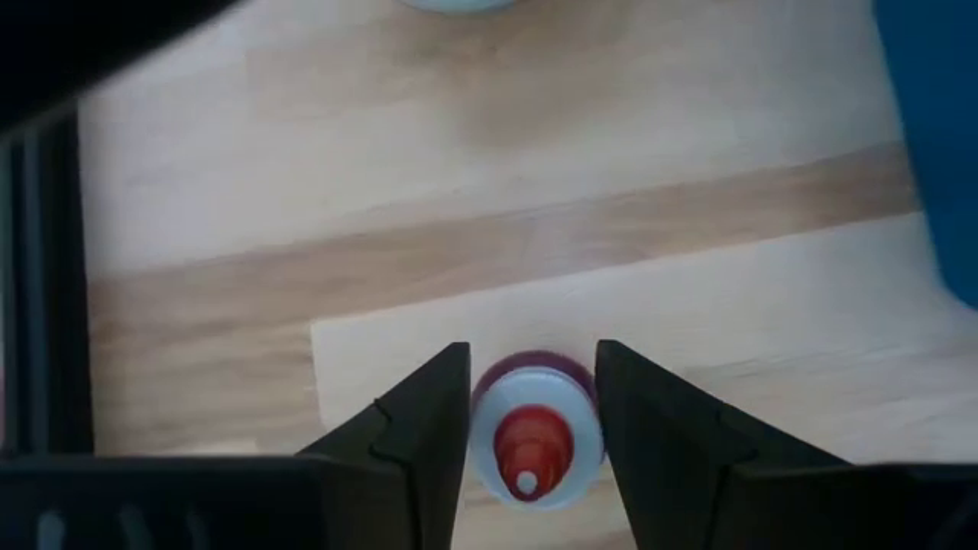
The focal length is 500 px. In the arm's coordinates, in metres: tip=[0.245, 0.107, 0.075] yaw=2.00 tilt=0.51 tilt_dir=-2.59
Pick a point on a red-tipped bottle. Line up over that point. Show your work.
Red-tipped bottle: at (532, 448)
Going straight down, the gripper lands at: (538, 365)
Error right in the picture ≈ -0.001 m
Error up in the picture ≈ -0.017 m
Picture right, in the arm's axes = (cos(yaw), sin(yaw)) = (cos(2.00), sin(2.00)) = (-0.416, 0.909)
Picture up, in the arm's axes = (-sin(yaw), cos(yaw)) = (-0.909, -0.416)
Move = error right × picture right + error up × picture up = -0.001 × (-0.416, 0.909) + (-0.017) × (-0.909, -0.416) = (0.016, 0.006) m
Target = tip + move = (0.245, 0.107) + (0.016, 0.006) = (0.261, 0.113) m
Length of the move = √(0.016² + 0.006²) = 0.017 m
Lined up before the move (within 0.02 m)? 0.017 < 0.02, so yes
